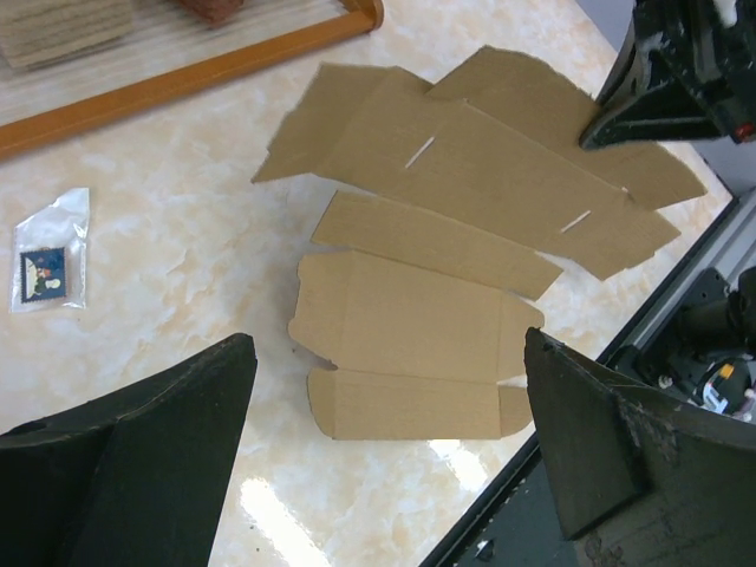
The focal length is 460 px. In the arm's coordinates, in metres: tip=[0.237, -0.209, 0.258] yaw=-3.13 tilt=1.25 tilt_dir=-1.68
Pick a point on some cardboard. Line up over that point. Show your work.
Cardboard: at (373, 225)
Spot straight below the gripper: (289, 409)
Error right in the picture ≈ 0.042 m
Error up in the picture ≈ 0.129 m
Picture right, in the arm's axes = (cos(yaw), sin(yaw)) = (cos(-3.13), sin(-3.13)) = (-1.000, -0.012)
Picture up, in the arm's axes = (-sin(yaw), cos(yaw)) = (0.012, -1.000)
Move = error right × picture right + error up × picture up = 0.042 × (-1.000, -0.012) + 0.129 × (0.012, -1.000) = (-0.040, -0.130) m
Goal = tip + move = (0.237, -0.209) + (-0.040, -0.130) = (0.197, -0.339) m
Distance to move = √((-0.040)² + (-0.130)²) = 0.136 m
Lined up before the move (within 0.02 m)? 0.136 ≥ 0.02, so no
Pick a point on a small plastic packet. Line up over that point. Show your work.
Small plastic packet: at (51, 239)
Spot straight below the gripper: (289, 409)
Error right in the picture ≈ -0.188 m
Error up in the picture ≈ 0.115 m
Picture right, in the arm's axes = (cos(yaw), sin(yaw)) = (cos(-3.13), sin(-3.13)) = (-1.000, -0.012)
Picture up, in the arm's axes = (-sin(yaw), cos(yaw)) = (0.012, -1.000)
Move = error right × picture right + error up × picture up = -0.188 × (-1.000, -0.012) + 0.115 × (0.012, -1.000) = (0.189, -0.113) m
Goal = tip + move = (0.237, -0.209) + (0.189, -0.113) = (0.426, -0.322) m
Distance to move = √(0.189² + (-0.113)²) = 0.220 m
Lined up before the move (within 0.02 m)? 0.220 ≥ 0.02, so no
